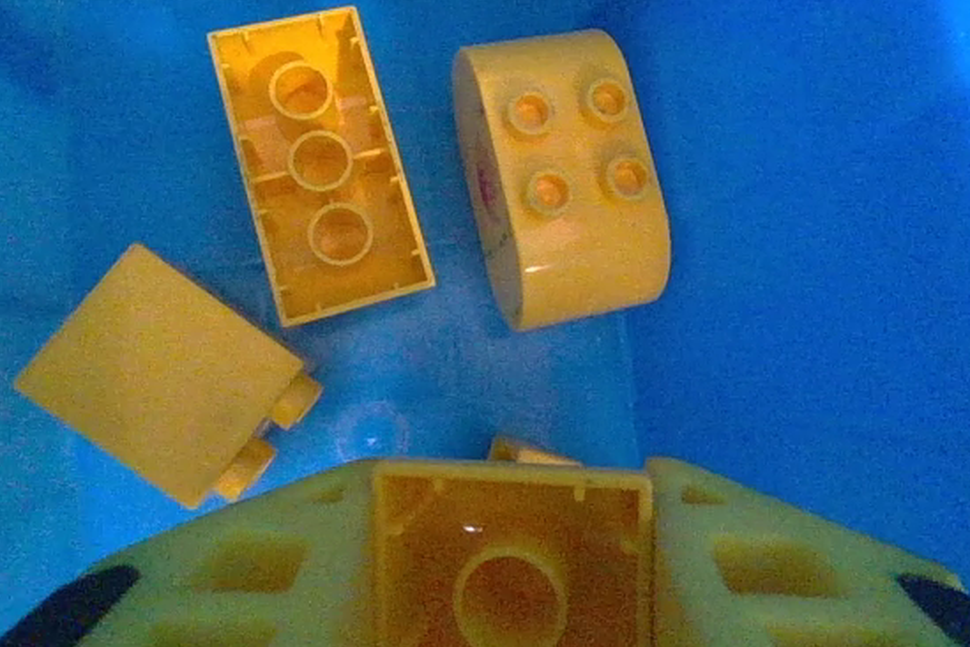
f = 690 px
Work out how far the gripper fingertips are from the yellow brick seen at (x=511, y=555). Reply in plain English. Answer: The separation between the fingertips and the yellow brick seen at (x=511, y=555) measures 2.0cm.
